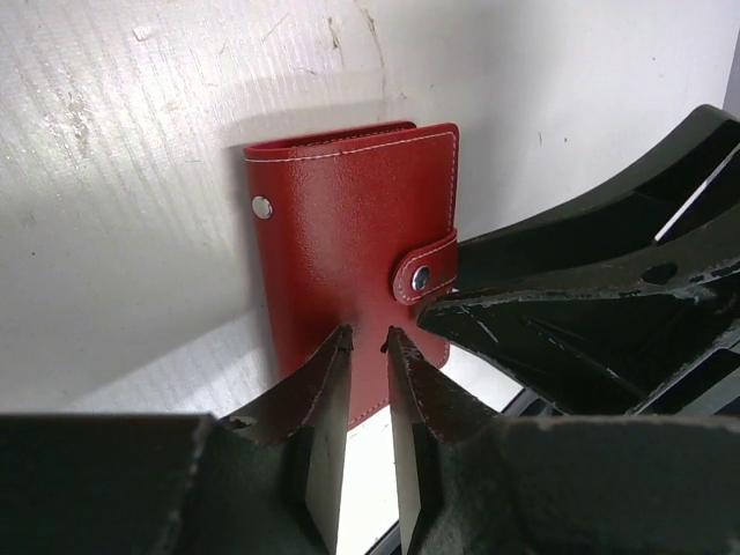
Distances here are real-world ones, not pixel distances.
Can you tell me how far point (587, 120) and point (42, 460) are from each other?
0.309 metres

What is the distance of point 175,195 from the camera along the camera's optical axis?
0.118m

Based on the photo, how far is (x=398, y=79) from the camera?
15.5cm

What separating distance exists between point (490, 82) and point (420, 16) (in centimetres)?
5.1

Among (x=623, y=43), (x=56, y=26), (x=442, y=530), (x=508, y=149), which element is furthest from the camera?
(x=623, y=43)

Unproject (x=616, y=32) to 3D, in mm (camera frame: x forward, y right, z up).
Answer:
(267, 150, 154)

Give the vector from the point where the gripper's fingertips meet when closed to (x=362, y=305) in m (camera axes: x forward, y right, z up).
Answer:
(0.001, 0.000, 0.011)

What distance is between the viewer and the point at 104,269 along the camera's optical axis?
0.365 ft

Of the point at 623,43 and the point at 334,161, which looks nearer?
the point at 334,161

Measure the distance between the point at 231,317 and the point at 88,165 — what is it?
0.184 ft

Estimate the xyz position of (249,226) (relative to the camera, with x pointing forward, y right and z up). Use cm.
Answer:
(13.4, -3.5, 1.8)

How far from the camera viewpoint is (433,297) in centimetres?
17.2

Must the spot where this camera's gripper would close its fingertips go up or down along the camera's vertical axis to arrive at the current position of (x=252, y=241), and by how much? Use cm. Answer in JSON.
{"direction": "up", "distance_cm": 3.1}

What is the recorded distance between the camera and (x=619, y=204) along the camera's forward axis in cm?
16.3

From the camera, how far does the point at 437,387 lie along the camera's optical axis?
9.3 cm

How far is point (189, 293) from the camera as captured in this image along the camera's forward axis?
128 millimetres

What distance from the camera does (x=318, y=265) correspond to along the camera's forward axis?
0.133 meters

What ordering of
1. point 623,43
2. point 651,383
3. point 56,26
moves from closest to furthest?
point 56,26
point 651,383
point 623,43

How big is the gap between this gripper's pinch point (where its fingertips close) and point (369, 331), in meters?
0.009

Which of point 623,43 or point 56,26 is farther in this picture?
point 623,43

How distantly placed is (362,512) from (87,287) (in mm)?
171

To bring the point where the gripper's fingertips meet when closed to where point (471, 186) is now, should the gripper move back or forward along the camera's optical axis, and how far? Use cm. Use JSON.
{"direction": "forward", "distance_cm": 5.4}

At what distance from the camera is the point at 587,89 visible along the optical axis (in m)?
0.260

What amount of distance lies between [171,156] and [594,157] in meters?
0.274

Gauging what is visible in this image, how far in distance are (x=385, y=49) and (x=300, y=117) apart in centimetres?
4.1

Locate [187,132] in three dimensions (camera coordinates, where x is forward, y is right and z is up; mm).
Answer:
(115, -46, 40)

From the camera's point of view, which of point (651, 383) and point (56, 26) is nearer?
point (56, 26)
